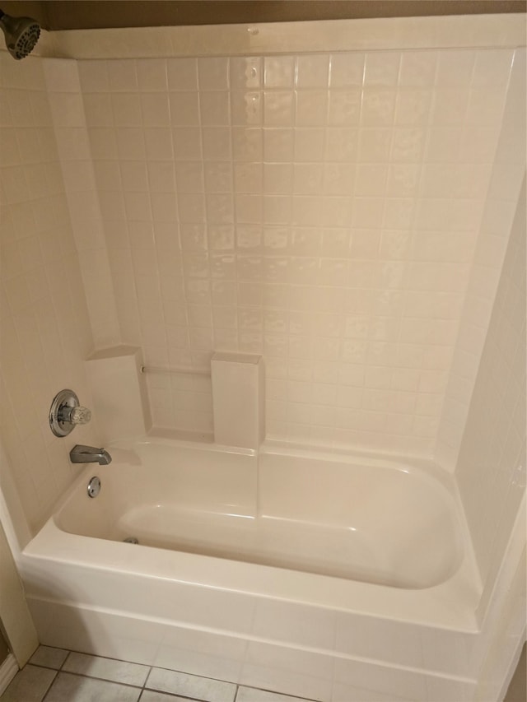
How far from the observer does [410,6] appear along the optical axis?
47.7 inches

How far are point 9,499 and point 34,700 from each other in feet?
2.14

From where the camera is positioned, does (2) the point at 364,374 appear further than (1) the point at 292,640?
Yes

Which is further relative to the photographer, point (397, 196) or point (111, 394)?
point (111, 394)

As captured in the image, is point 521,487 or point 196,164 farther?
point 196,164

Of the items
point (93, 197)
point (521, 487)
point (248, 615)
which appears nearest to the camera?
point (521, 487)

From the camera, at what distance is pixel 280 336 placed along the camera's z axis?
166 cm

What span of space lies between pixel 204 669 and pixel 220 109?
1.71 meters

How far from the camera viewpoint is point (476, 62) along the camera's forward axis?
1206 mm

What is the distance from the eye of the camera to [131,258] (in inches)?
64.6

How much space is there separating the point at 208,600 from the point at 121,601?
0.28 meters

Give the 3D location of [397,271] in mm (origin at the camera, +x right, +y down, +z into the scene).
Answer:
(428, -256, 1477)

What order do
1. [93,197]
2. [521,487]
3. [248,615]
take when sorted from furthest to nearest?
[93,197] > [248,615] > [521,487]

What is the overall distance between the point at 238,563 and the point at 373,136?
4.20ft

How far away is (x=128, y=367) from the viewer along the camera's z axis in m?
1.74

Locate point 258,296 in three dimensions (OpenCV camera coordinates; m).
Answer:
(-0.02, -0.19, 1.61)

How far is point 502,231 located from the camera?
1.32 meters

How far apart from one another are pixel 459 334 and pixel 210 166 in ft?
3.16

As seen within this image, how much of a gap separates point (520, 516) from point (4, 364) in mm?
1347

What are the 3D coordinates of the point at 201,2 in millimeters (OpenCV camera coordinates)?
(-174, -975, 1291)

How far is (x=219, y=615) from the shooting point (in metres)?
1.30

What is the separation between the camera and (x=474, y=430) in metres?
1.46

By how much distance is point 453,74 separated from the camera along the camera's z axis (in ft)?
4.02
